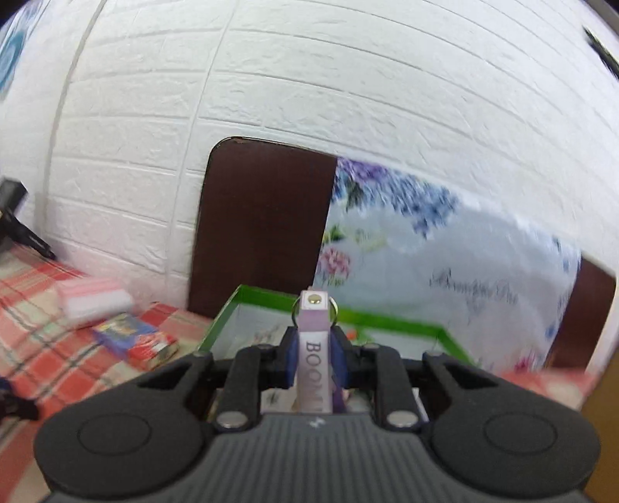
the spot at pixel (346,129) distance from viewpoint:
13 in.
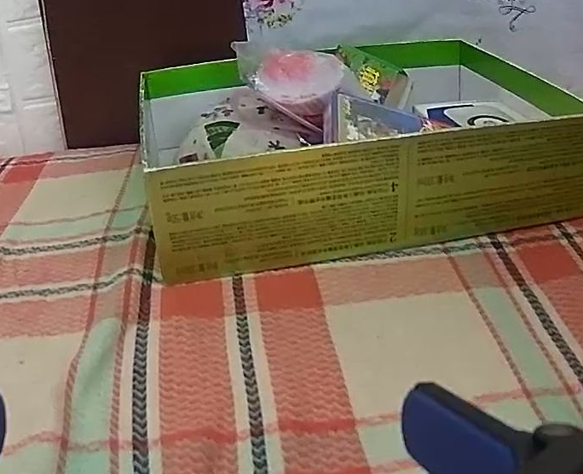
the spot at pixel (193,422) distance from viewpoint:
10 in.
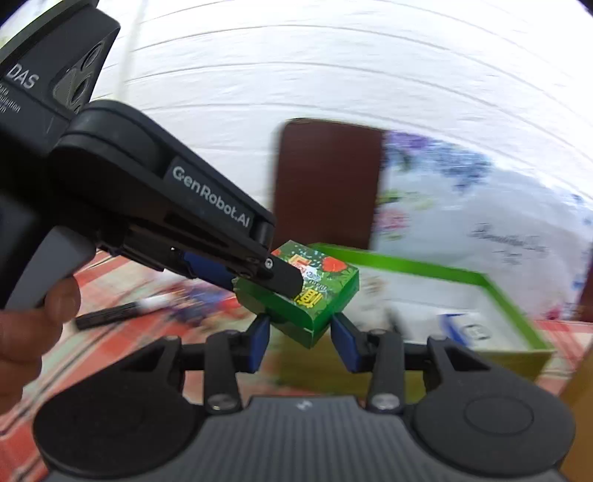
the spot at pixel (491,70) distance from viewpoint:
12 in.
